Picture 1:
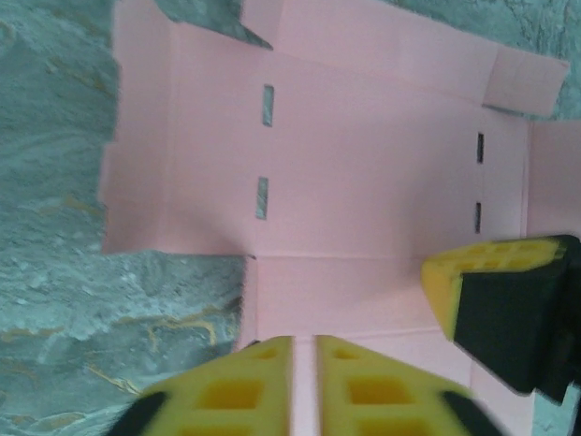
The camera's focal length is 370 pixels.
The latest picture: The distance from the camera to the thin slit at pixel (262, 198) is 178 mm.
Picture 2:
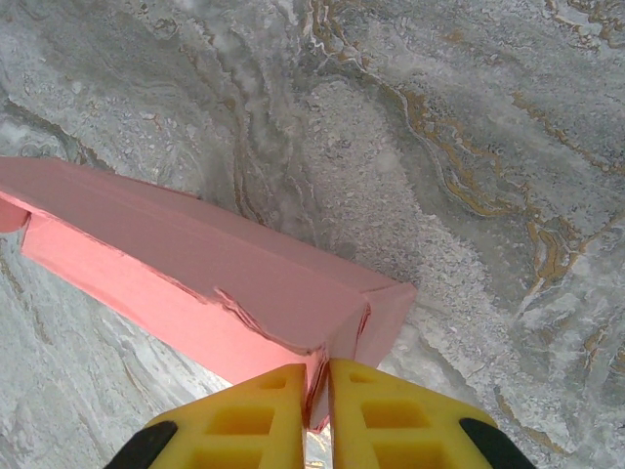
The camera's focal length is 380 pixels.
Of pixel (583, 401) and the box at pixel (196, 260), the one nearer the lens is the box at pixel (196, 260).
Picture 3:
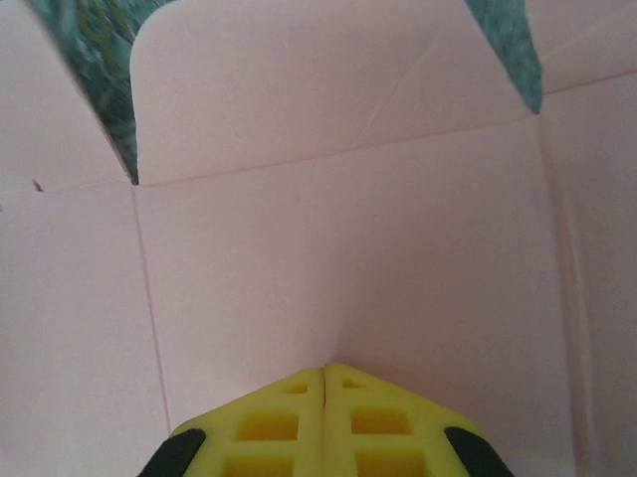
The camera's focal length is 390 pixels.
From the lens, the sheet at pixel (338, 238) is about 95 mm away.
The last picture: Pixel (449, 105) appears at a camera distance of 85 mm.
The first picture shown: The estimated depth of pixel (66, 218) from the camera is 146 mm.
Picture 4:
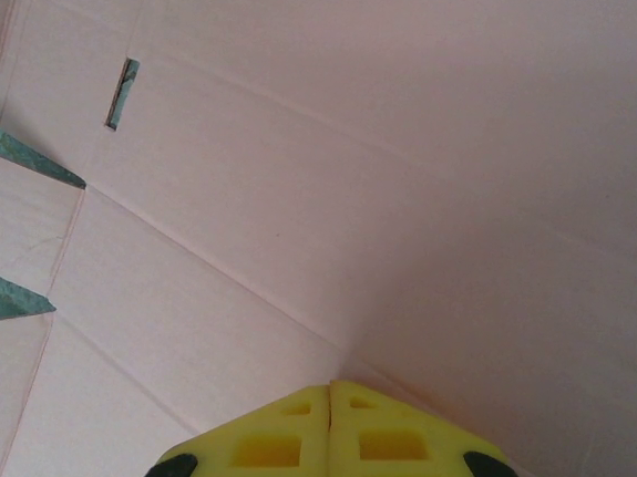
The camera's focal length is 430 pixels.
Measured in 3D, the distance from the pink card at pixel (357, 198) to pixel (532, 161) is 35 mm.
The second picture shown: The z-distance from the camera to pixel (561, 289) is 177 mm.
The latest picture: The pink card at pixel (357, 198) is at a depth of 93 mm.
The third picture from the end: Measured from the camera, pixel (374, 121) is 216 mm away.
